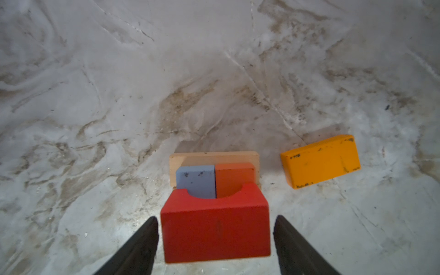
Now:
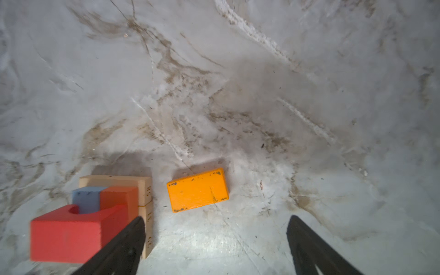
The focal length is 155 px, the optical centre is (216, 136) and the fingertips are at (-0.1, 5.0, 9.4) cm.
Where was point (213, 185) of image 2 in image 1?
[344, 155]
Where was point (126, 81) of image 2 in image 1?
[215, 29]
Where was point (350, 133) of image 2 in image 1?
out of view
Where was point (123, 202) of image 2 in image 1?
[248, 180]
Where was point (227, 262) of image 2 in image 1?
[343, 237]
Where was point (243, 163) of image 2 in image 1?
[364, 128]
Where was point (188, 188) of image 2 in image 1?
[313, 160]
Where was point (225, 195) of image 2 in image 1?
[357, 164]
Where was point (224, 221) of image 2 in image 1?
[341, 194]
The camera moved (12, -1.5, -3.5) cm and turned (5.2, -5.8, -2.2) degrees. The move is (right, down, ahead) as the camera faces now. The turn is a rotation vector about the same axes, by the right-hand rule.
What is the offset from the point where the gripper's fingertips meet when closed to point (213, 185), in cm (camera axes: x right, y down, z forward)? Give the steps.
In image 1: (344, 155)
Lens distortion: small
Corrected for the turn = (344, 155) rotated by (-5.2, 5.8, 2.2) degrees = (374, 178)
Parallax in x = 374 - 213 = 161 px
Pixels from centre = 374 - 216 = 158 px
Depth = (focal length * move right - pixels from centre * move ahead) / parallax = (155 * 12 - 158 * (-3.5)) / 161 = (1860 - (-553)) / 161 = 2413 / 161 = 15.0 cm
Right of the camera ≈ -0.3 cm
Down from the camera ≈ 4.5 cm
Offset = (right, down, depth) - fingertips = (-0.3, 4.5, 15.0) - (-0.1, 5.0, 9.4) = (-0.2, -0.5, 5.6) cm
Would the fingertips close on that exact spot? no
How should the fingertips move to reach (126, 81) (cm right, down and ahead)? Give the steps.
In image 1: (215, 29)
Lens distortion: small
Corrected for the turn = (215, 29) rotated by (-5.2, 5.8, 2.2) degrees = (234, 48)
Parallax in x = 234 - 126 = 108 px
Pixels from centre = 234 - 216 = 18 px
Depth = (focal length * move right - pixels from centre * move ahead) / parallax = (155 * 12 - 18 * (-3.5)) / 108 = (1860 - (-63)) / 108 = 1923 / 108 = 17.8 cm
Right of the camera ≈ -10.4 cm
Down from the camera ≈ -6.0 cm
Offset = (right, down, depth) - fingertips = (-10.4, -6.0, 17.8) - (-0.1, 5.0, 9.4) = (-10.3, -11.0, 8.4) cm
Would the fingertips close on that exact spot? no
